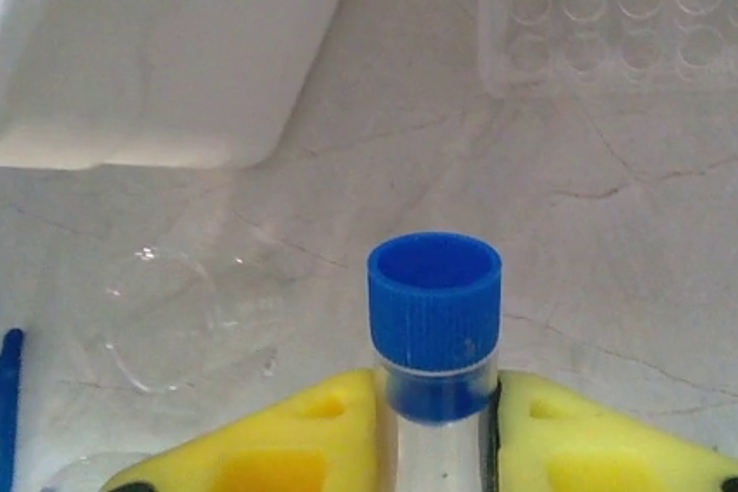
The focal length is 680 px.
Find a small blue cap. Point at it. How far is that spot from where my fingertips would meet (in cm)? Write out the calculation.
Where the fingertips would meet: at (435, 409), depth ≈ 9.3 cm
Small blue cap: at (458, 272), depth ≈ 8.1 cm
Ahead = object depth - fingertip depth = 8.1 - 9.3 = -1.2 cm
Right of the fingertips ≈ 0.2 cm
Down from the fingertips ≈ -2.1 cm
Distance = √(ahead² + right² + down²) = √((-1.2)² + 0.2² + (-2.1)²) = 2.4 cm
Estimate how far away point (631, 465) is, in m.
0.069
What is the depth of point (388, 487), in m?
0.081
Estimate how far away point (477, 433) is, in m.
0.078
